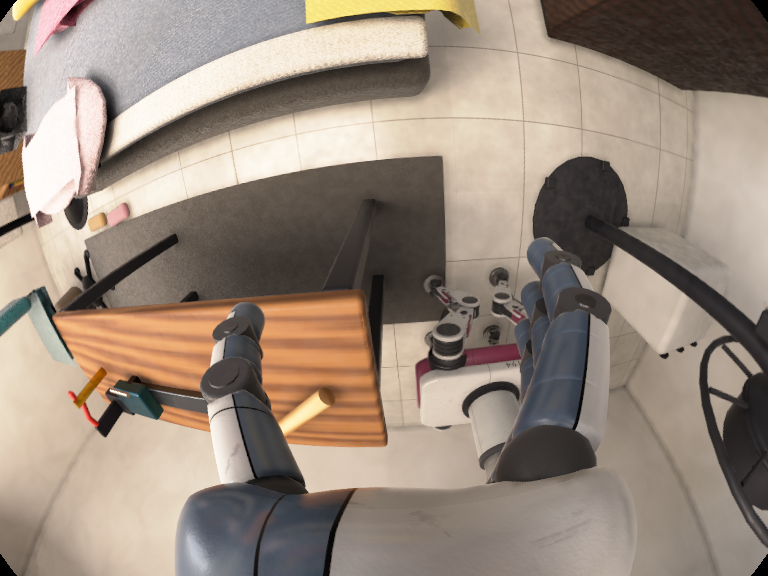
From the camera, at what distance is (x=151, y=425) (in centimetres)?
170.7

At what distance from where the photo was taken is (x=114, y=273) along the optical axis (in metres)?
0.736

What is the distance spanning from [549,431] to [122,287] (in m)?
2.147

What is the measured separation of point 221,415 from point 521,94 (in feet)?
4.115

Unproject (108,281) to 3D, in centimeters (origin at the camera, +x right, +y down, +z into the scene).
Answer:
(-104.6, -2.5, 70.3)

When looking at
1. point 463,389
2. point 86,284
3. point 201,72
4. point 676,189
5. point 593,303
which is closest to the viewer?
point 593,303

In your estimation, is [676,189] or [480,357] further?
[676,189]

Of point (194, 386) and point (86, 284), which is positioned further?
point (86, 284)

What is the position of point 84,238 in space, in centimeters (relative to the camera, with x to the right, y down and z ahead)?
(-207.2, -34.2, 112.5)

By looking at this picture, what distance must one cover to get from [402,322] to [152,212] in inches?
55.67

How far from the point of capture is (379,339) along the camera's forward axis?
82.7cm

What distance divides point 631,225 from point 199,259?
2.233 metres

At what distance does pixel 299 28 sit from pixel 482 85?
2.477 ft

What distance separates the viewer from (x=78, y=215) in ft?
3.354

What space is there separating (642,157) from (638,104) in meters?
0.275

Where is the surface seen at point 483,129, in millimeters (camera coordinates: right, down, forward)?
(383, -610, 919)

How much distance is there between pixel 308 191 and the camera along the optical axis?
104.3 cm

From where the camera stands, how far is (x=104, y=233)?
1103mm

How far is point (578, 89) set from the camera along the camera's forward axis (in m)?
0.780

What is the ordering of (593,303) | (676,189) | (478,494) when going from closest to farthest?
1. (478,494)
2. (593,303)
3. (676,189)

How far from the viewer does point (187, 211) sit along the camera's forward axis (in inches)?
42.13

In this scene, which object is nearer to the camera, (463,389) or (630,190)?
(463,389)

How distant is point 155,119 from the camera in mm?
432
